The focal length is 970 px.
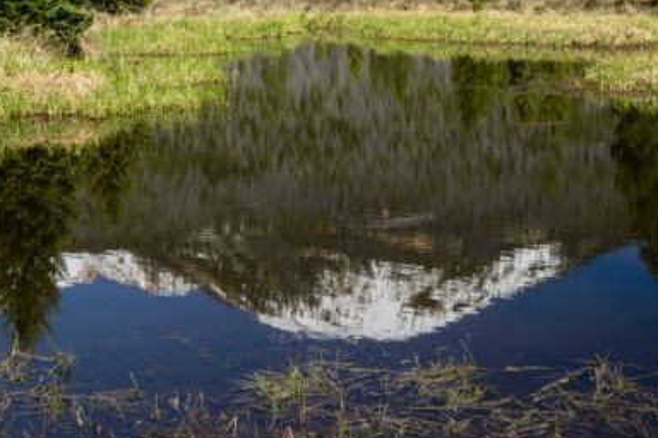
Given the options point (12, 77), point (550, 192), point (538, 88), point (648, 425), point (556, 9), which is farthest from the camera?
point (556, 9)

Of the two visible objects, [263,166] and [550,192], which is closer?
[550,192]

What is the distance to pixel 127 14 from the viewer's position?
54.7 metres

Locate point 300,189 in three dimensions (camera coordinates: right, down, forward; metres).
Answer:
(-0.45, -0.50, 15.86)

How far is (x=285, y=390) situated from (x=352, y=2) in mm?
67140

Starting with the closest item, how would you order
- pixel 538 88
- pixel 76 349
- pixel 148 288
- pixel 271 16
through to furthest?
pixel 76 349 → pixel 148 288 → pixel 538 88 → pixel 271 16

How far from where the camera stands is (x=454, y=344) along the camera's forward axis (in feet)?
27.8

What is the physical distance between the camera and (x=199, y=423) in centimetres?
694

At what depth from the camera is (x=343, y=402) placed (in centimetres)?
721

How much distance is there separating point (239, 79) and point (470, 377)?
2523cm

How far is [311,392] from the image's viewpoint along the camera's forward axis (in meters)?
7.46

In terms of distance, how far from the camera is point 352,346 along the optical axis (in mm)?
8514

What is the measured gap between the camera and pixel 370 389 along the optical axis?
7.47m

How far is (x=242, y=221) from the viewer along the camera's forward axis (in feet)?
44.8

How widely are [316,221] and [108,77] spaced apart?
41.3ft

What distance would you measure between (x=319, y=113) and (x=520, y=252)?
1332cm

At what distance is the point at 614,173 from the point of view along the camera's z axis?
15.9m

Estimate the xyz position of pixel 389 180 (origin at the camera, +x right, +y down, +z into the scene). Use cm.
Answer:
(103, -66, 1646)

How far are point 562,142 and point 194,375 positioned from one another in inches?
484

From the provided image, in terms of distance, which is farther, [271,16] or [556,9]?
[271,16]

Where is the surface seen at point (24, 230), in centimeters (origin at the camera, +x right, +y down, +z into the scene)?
(-407, 13, 1328)

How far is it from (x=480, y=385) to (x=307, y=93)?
21.8m

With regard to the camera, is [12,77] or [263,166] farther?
[12,77]
